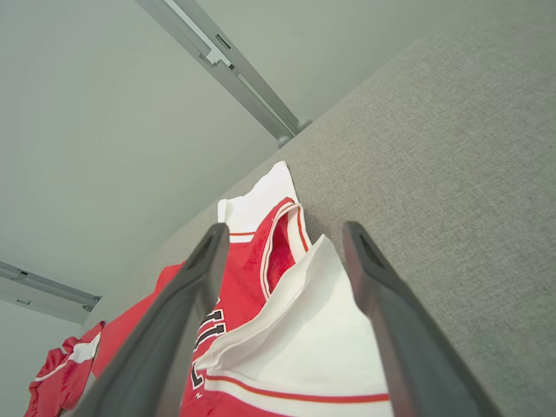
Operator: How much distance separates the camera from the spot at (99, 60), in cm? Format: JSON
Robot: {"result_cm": 57.0}
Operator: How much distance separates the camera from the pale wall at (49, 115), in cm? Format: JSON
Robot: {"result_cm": 62.9}
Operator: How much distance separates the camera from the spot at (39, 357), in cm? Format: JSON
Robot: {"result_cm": 83.0}
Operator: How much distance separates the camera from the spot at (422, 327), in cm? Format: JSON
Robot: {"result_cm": 6.5}
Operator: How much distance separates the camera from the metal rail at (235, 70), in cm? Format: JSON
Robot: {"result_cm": 61.7}
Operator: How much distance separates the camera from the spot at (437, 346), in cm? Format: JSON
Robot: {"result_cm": 6.1}
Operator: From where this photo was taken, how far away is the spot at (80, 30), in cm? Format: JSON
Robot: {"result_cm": 53.2}
